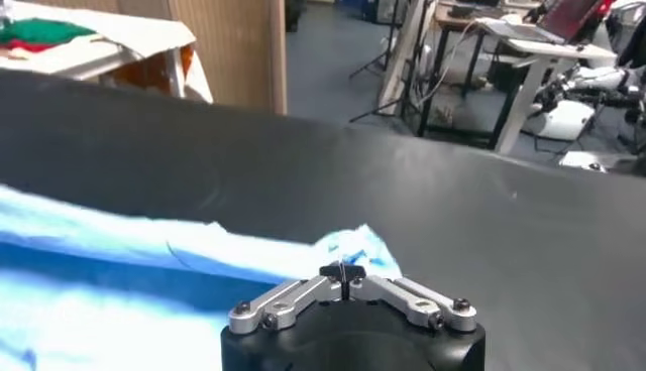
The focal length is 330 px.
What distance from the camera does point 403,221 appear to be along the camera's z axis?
37.9 centimetres

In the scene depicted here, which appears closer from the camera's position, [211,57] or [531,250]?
[531,250]

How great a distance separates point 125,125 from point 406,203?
43.9cm

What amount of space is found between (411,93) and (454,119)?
614mm

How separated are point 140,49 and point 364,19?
5.379 m

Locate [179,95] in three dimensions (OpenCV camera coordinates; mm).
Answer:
(-541, -357, 1228)

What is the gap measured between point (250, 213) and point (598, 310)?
35.1cm

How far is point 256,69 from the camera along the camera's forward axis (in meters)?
1.937

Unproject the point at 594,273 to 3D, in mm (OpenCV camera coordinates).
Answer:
(274, 84, 335)

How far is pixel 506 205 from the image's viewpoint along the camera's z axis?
16.38 inches

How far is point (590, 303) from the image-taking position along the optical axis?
30.5 centimetres

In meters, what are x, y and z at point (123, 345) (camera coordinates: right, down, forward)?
(-0.147, 0.113, 0.241)

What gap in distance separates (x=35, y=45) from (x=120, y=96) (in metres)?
0.356

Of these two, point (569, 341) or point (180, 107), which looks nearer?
point (569, 341)

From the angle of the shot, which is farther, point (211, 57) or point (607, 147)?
point (607, 147)

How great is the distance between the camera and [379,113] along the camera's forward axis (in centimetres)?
251.1

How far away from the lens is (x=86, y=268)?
294mm

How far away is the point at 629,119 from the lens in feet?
4.707

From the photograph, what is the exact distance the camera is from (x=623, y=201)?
440mm

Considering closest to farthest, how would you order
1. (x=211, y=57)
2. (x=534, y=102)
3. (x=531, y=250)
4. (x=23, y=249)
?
(x=23, y=249) → (x=531, y=250) → (x=534, y=102) → (x=211, y=57)

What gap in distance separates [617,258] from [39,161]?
696 mm

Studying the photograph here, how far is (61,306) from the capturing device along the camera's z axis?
26.3 centimetres

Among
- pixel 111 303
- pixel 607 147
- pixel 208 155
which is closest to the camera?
pixel 111 303
